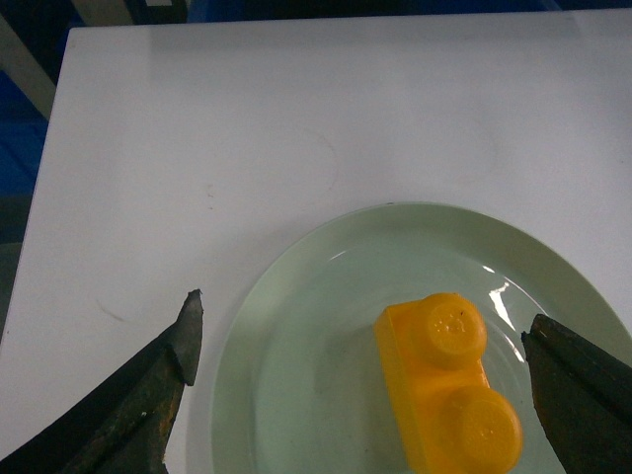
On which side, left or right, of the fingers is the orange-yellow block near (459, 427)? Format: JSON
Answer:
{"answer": "right"}
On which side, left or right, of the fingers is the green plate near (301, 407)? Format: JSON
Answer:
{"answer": "left"}
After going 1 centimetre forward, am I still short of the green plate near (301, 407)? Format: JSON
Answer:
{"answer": true}
